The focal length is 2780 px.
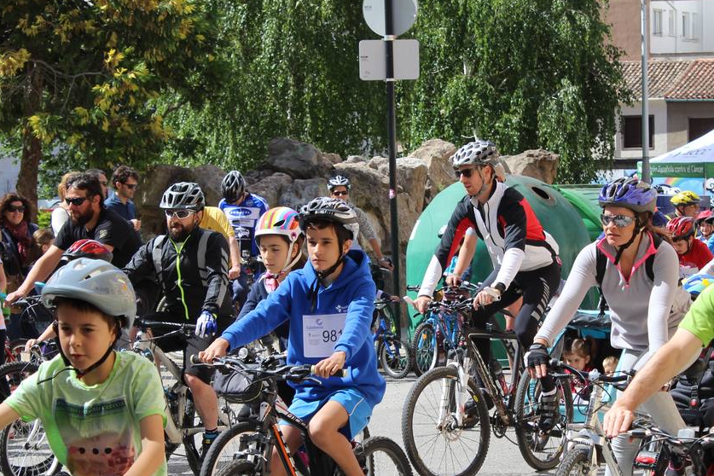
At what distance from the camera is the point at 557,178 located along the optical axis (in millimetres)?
68576

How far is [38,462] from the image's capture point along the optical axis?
716 inches

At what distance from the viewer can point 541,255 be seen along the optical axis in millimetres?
19728

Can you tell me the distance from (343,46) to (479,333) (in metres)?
41.5

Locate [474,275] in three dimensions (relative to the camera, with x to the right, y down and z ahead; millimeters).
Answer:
(1198, 386, 28272)

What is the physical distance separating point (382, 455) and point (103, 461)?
15.6 feet

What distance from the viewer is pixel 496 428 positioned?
746 inches

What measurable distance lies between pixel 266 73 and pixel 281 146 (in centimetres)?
1589

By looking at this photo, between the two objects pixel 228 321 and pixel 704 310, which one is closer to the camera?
pixel 704 310

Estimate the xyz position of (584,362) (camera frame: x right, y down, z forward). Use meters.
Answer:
(1.51, 0.83, 18.37)

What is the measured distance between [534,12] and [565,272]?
36346 mm

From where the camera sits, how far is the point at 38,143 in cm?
4432

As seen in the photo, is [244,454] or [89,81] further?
[89,81]

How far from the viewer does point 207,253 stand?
18.7 metres

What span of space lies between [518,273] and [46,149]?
3033cm

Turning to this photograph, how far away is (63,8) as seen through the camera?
43082 millimetres

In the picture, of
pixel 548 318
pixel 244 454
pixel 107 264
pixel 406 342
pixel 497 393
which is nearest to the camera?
pixel 107 264

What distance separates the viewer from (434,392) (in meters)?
18.4

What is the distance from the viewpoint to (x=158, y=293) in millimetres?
19193

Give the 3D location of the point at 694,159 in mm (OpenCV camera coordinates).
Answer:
(8790, -2031, 72313)

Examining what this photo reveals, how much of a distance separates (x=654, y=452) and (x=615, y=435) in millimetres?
4461

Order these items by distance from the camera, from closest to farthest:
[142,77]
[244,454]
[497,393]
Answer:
[244,454], [497,393], [142,77]

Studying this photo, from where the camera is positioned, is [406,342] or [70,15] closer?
[406,342]
